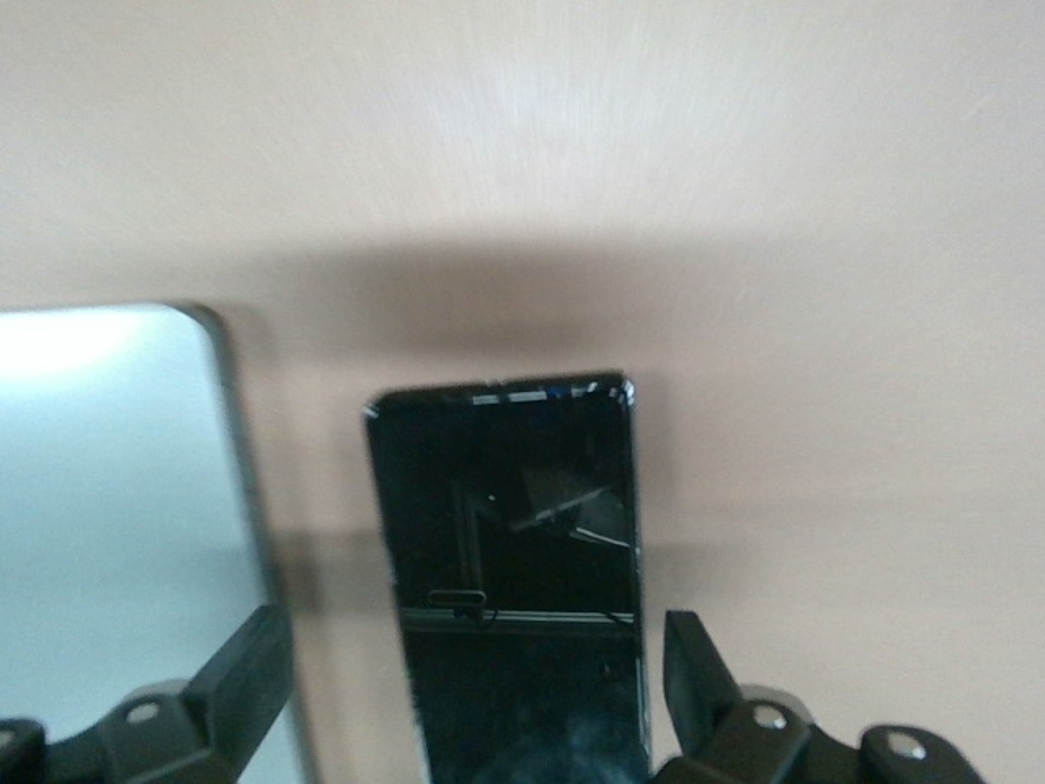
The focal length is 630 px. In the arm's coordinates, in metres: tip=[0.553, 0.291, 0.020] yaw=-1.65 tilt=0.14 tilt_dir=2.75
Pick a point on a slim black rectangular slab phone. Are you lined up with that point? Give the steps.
Slim black rectangular slab phone: pixel (508, 556)
Where the gripper would land: (487, 610)
Offset right in the image ~ 0.007 m
Offset up in the image ~ 0.017 m
Image right, in the arm's axes = (cos(yaw), sin(yaw)) = (cos(-1.65), sin(-1.65)) = (-0.079, -0.997)
Image up, in the arm's axes = (-sin(yaw), cos(yaw)) = (0.997, -0.079)
Move = offset right * image right + offset up * image up = 0.007 * (-0.079, -0.997) + 0.017 * (0.997, -0.079) = (0.016, -0.008) m
New position = tip + move = (0.553, 0.291) + (0.016, -0.008) = (0.569, 0.283) m
Length of the move = sqrt(0.016**2 + (-0.008)**2) = 0.018 m
Lined up (within 0.02 m)? 0.018 < 0.02, so yes
